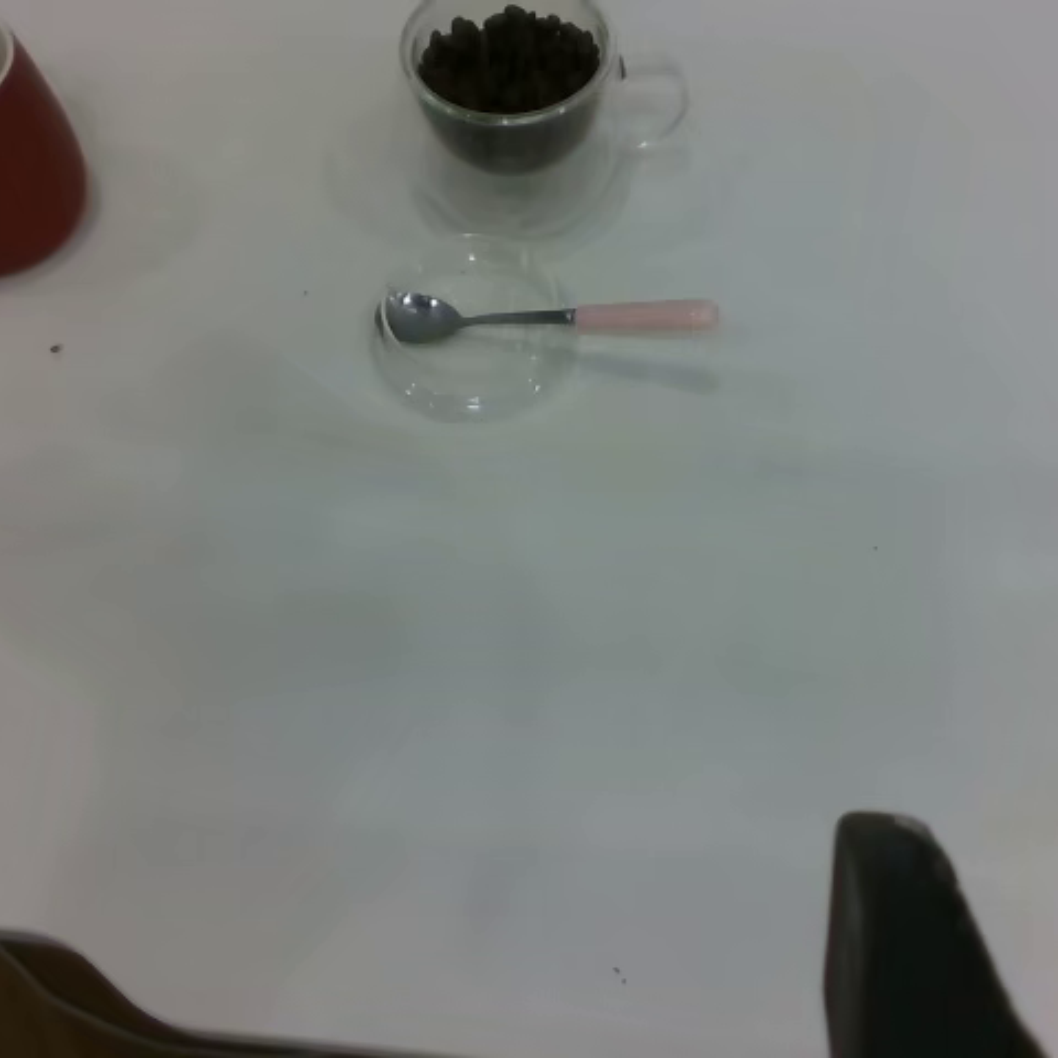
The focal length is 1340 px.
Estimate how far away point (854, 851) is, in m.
0.12
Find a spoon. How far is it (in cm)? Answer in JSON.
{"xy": [419, 318], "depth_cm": 57.6}
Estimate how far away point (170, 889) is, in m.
0.47
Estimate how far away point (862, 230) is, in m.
0.59
